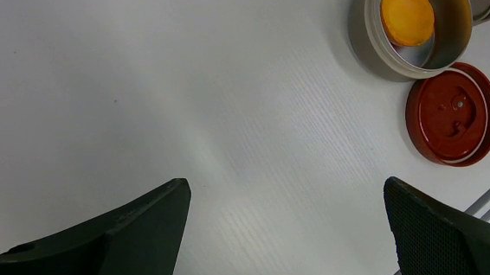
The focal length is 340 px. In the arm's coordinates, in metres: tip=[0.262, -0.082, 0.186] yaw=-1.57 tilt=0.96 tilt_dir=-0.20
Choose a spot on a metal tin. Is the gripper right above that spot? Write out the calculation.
Metal tin: pixel (372, 22)
Where the gripper would land: (234, 174)
Offset right in the image ≈ 0.119 m
Offset up in the image ≈ 0.140 m
Image right, in the arm's axes = (cos(yaw), sin(yaw)) = (cos(-1.57), sin(-1.57)) = (0.001, -1.000)
Image up, in the arm's axes = (-sin(yaw), cos(yaw)) = (1.000, 0.001)
Move = offset right × image right + offset up × image up = 0.119 × (0.001, -1.000) + 0.140 × (1.000, 0.001) = (0.140, -0.119) m
Target = tip + move = (0.262, -0.082) + (0.140, -0.119) = (0.402, -0.201) m
Length of the move = √(0.140² + (-0.119)²) = 0.184 m
Lined up (within 0.02 m)? 0.184 ≥ 0.02, so no
